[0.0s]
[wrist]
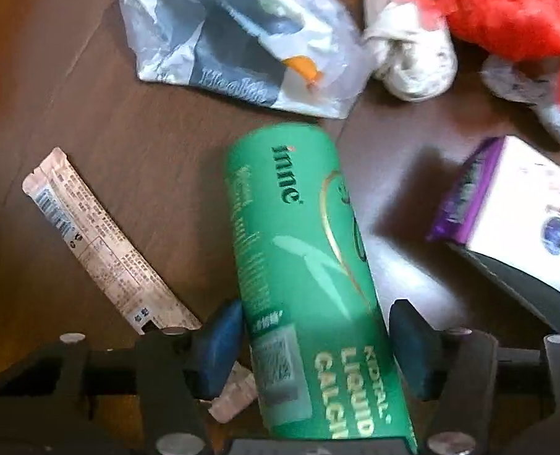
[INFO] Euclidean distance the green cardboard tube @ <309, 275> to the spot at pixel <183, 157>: 102mm
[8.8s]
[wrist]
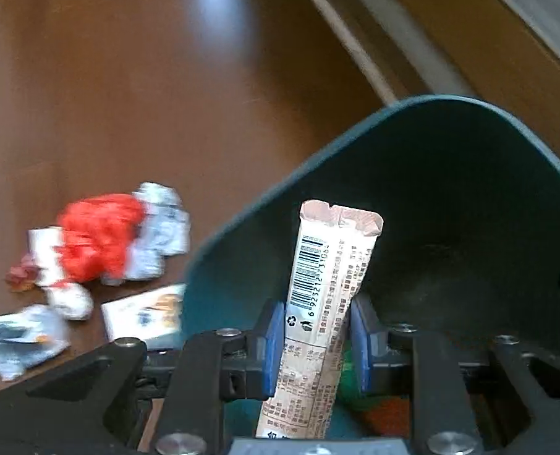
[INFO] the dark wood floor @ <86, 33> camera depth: 713mm
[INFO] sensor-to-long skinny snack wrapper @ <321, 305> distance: 137mm
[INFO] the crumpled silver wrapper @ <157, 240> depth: 509mm
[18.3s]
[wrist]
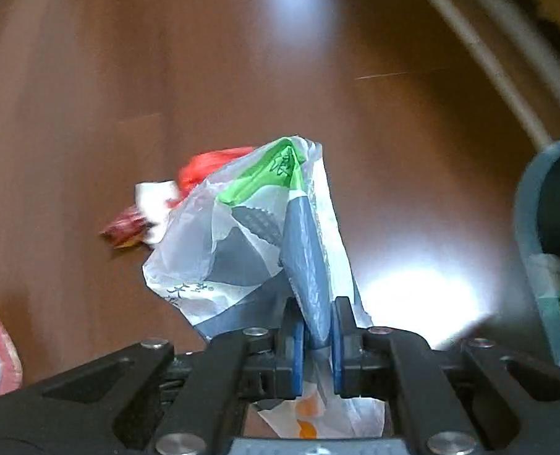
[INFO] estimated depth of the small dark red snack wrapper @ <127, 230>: 481mm
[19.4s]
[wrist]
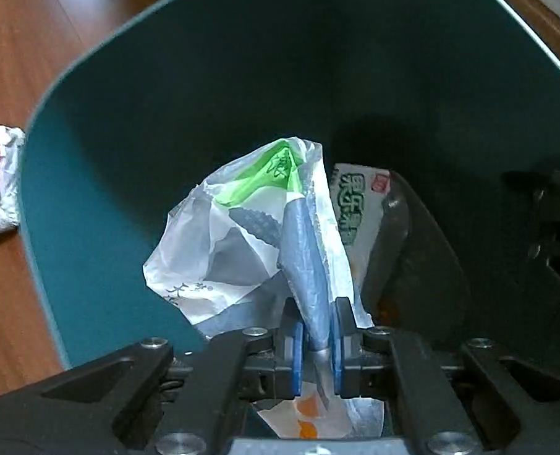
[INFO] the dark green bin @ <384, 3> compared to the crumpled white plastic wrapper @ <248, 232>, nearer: The crumpled white plastic wrapper
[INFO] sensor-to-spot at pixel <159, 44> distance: 189mm
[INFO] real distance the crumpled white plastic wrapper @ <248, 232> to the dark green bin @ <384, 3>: 136mm
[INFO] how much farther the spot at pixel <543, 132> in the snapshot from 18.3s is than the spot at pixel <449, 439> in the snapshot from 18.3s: 479mm
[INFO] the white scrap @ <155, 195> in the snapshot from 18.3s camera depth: 502mm
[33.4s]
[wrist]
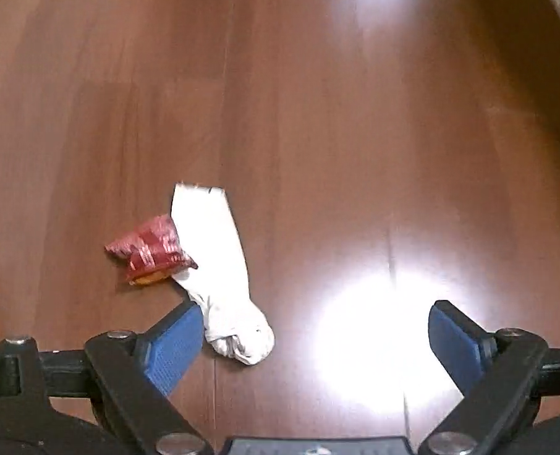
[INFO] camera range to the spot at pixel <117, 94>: 374mm
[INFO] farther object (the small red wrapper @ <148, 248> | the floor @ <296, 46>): The floor
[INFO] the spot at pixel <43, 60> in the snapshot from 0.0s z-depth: 206mm
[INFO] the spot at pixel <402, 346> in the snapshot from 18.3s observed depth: 96mm
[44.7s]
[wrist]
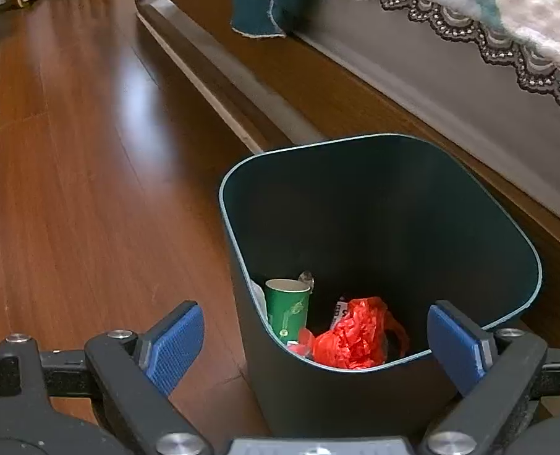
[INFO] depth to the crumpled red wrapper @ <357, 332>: 421mm
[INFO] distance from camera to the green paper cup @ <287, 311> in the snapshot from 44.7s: 455mm
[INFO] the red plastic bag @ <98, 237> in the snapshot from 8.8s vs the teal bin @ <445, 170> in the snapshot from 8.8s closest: The teal bin
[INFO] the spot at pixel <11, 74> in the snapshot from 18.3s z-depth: 617mm
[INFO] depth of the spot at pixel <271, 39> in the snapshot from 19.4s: 213mm
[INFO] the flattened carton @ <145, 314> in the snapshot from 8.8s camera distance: 448mm
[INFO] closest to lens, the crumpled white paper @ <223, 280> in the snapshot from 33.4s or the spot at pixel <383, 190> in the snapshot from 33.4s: The crumpled white paper @ <223, 280> in the snapshot from 33.4s
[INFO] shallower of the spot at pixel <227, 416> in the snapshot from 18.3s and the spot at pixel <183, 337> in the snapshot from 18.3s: The spot at pixel <227, 416> in the snapshot from 18.3s
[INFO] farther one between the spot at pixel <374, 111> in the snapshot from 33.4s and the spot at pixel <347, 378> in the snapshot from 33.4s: The spot at pixel <374, 111> in the snapshot from 33.4s
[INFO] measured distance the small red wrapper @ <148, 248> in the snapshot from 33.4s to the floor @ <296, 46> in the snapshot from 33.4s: 244mm
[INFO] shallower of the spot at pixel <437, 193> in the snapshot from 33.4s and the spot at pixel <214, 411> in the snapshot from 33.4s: The spot at pixel <214, 411> in the snapshot from 33.4s
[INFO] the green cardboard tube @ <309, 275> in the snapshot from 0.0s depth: 136mm
